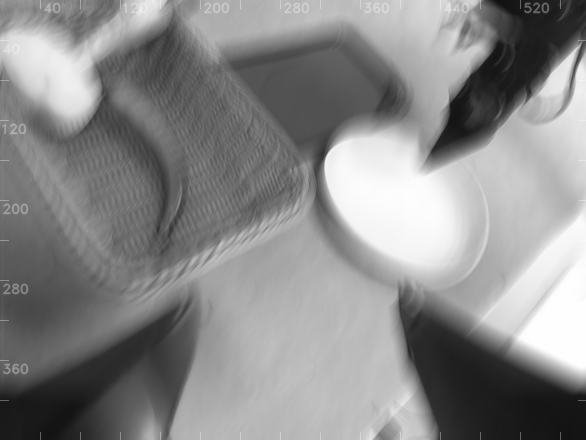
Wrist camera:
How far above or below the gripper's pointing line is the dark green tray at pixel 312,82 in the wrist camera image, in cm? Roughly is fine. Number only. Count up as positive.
5
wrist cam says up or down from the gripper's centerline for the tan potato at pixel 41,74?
up
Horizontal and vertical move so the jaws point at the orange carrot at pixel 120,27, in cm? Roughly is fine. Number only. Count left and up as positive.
17, 10
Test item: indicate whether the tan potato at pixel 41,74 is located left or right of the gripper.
left
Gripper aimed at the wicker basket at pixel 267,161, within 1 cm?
Nope.
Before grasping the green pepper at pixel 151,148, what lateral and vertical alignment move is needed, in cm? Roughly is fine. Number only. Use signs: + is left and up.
13, 0
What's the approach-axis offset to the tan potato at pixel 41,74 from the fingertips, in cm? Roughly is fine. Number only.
23
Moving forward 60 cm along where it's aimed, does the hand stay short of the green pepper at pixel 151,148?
Nope.
